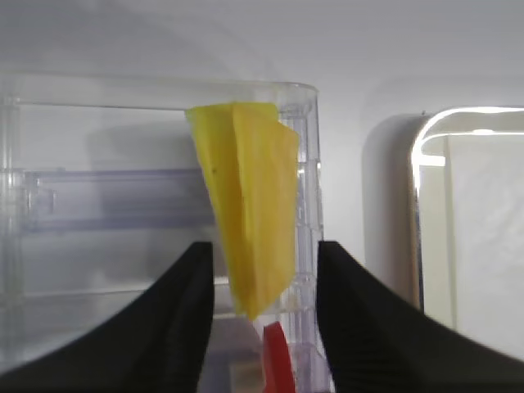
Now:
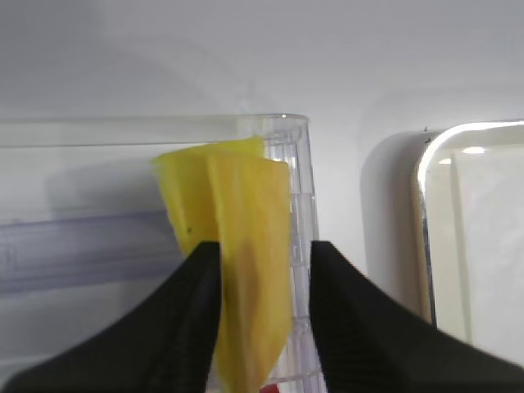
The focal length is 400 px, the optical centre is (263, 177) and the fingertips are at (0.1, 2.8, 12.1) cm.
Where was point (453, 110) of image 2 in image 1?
[450, 96]
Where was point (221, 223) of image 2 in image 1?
[241, 168]
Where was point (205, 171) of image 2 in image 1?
[231, 123]
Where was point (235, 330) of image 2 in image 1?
[248, 258]
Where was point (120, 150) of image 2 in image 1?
[153, 113]
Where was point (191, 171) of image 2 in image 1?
[219, 123]
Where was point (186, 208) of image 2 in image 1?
[212, 152]
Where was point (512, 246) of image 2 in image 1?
[498, 224]
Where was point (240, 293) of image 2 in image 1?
[254, 231]
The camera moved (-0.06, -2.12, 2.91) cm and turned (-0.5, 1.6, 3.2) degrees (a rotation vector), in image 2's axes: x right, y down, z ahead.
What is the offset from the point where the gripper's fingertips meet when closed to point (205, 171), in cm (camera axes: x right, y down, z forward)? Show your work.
In image 1: (231, 123)
Lens distortion: small
With the camera's turn undone = (231, 123) rotated by (0.5, -1.6, -3.2) degrees = (217, 121)
Shift in y = 121 - 171 = -50 px
Pixels from centre = 121 - 177 = -56 px
Depth = (focal length · move down - pixels from centre · move ahead) / shift = (400 · (-2.12) - (-56) · 2.91) / (-50) = (-848 - (-162.96)) / (-50) = -685.04 / (-50) = 13.7 cm
Right of the camera = (x - centre x) · depth / focal length = (205 - 263) · 13.7 / 400 = -2.0 cm
Down from the camera = (y - centre y) · depth / focal length = (171 - 177) · 13.7 / 400 = -0.2 cm
From the fingertips = (right, down, depth) - fingertips = (-2.0, -0.2, 13.7) - (0.1, 2.8, 12.1) = (-2.1, -3.0, 1.6) cm
Between the fingers? no
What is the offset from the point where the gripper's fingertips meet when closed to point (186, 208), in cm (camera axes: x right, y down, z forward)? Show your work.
In image 1: (212, 152)
Lens distortion: small
With the camera's turn undone = (212, 152) rotated by (0.5, -1.6, -3.2) degrees = (199, 152)
Shift in y = 152 - 208 = -56 px
Pixels from centre = 152 - 177 = -25 px
Depth = (focal length · move down - pixels from centre · move ahead) / shift = (400 · (-2.12) - (-25) · 2.91) / (-56) = (-848 - (-72.75)) / (-56) = -775.25 / (-56) = 13.8 cm
Right of the camera = (x - centre x) · depth / focal length = (186 - 263) · 13.8 / 400 = -2.7 cm
Down from the camera = (y - centre y) · depth / focal length = (208 - 177) · 13.8 / 400 = 1.1 cm
From the fingertips = (right, down, depth) - fingertips = (-2.7, 1.1, 13.8) - (0.1, 2.8, 12.1) = (-2.8, -1.7, 1.7) cm
Between the fingers? no
